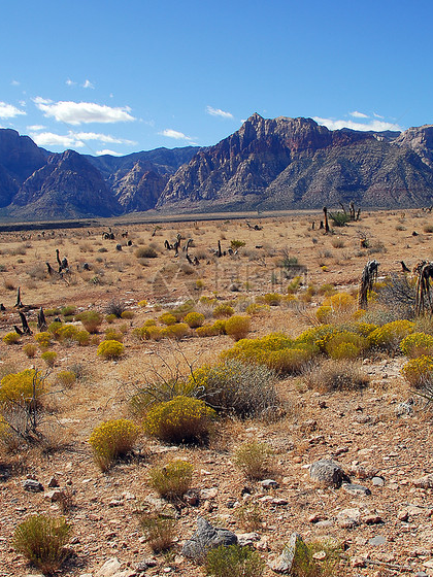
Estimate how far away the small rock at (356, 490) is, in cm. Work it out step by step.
Edge pixels: (341, 487), (370, 491)
True size ≈ 29.1 cm
Size in pixels = √((370 − 341)² + (491 − 487)²) = 29 px
Focal length ≈ 480 px
Depth = focal length × true size ÷ size in pixels = 480 × 29.1 ÷ 29 = 481.7 cm
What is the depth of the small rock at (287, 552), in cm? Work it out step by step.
Edge pixels: (300, 535), (272, 570)
True size ≈ 35.4 cm
Size in pixels = √((300 − 272)² + (570 − 535)²) = 45 px
Depth = focal length × true size ÷ size in pixels = 480 × 35.4 ÷ 45 = 377.6 cm
